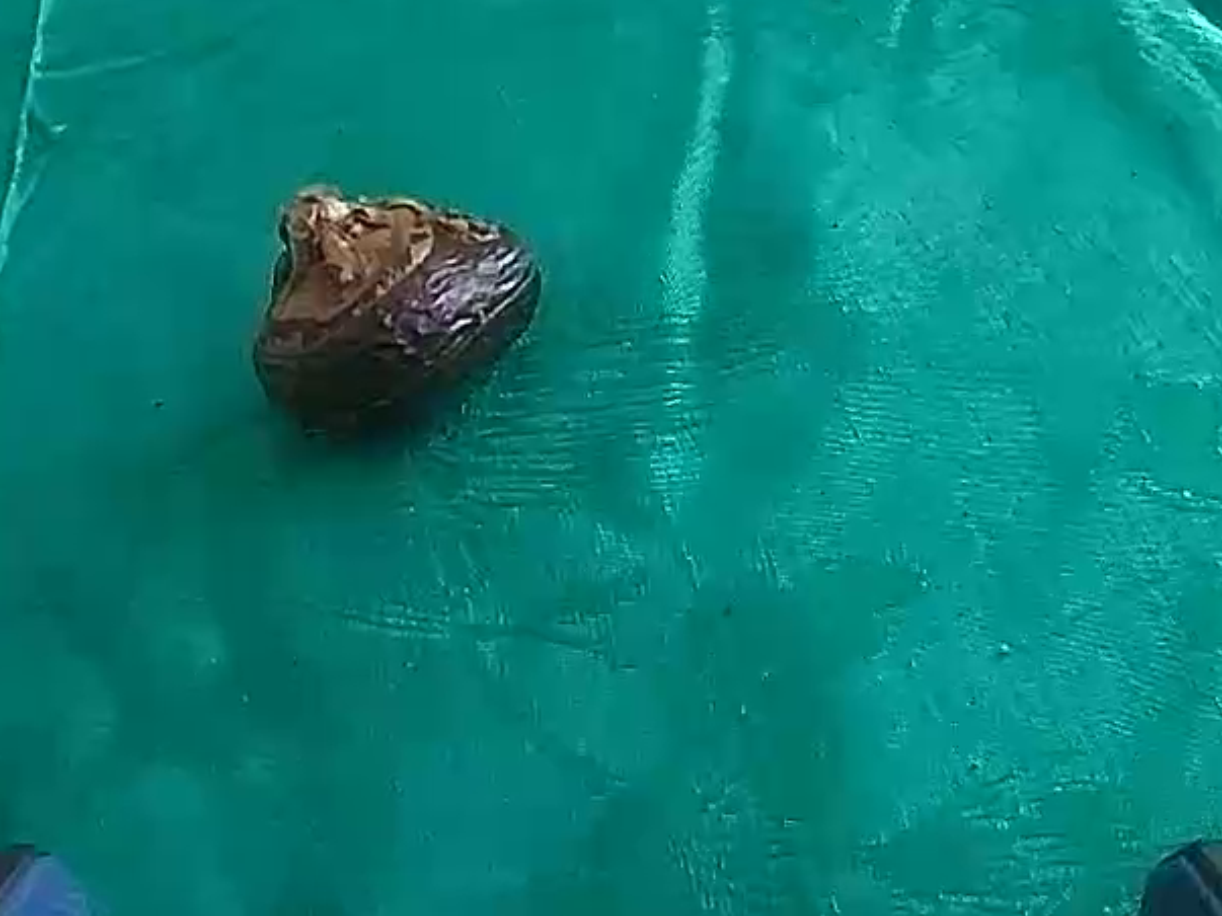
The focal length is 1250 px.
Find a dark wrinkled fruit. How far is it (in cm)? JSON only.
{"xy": [394, 311], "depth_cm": 16.1}
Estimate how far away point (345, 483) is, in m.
0.177
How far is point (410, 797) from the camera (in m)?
0.143
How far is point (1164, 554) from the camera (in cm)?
13.4
